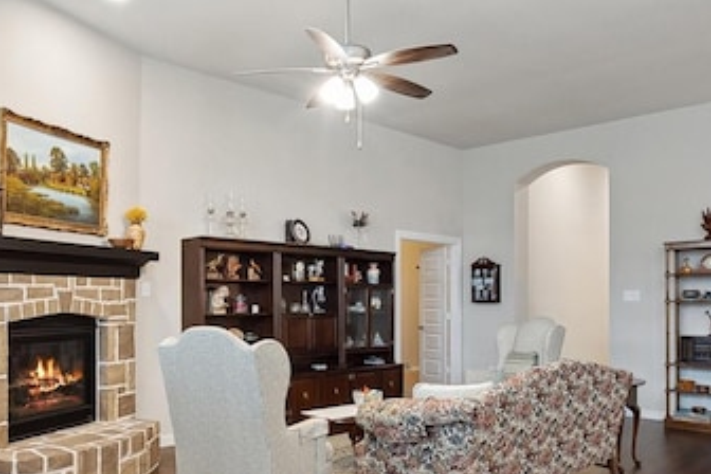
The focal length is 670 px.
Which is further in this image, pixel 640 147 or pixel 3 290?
pixel 640 147

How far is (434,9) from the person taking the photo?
4.97 metres

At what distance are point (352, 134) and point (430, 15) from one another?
259 centimetres

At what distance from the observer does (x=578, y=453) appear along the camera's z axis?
409 centimetres

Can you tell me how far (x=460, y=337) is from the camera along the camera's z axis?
8.85m

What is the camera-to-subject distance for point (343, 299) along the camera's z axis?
680cm

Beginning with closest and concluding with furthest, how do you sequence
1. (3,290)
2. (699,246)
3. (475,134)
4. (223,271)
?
1. (3,290)
2. (223,271)
3. (699,246)
4. (475,134)

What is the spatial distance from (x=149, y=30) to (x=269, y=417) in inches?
132

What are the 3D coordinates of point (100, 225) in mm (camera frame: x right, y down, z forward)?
(-1909, -80, 4854)

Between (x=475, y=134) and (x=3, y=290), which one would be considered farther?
(x=475, y=134)

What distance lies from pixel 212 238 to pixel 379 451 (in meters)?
2.80

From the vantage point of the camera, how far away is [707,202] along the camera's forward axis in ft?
23.9

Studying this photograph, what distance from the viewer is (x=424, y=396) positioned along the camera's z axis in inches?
138

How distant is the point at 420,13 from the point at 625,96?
9.94ft

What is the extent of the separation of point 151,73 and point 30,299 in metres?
2.37

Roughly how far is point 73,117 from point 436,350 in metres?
5.68

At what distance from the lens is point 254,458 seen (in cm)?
314

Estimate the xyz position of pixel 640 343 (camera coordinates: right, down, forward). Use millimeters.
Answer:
(3081, 1201, 7520)

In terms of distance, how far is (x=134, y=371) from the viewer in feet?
16.5

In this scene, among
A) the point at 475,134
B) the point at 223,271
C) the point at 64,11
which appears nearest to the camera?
the point at 64,11

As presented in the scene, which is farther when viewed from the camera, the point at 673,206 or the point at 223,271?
the point at 673,206

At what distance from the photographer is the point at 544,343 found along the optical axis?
6.52 m

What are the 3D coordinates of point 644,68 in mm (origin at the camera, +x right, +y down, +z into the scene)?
(2501, -1435, 6337)
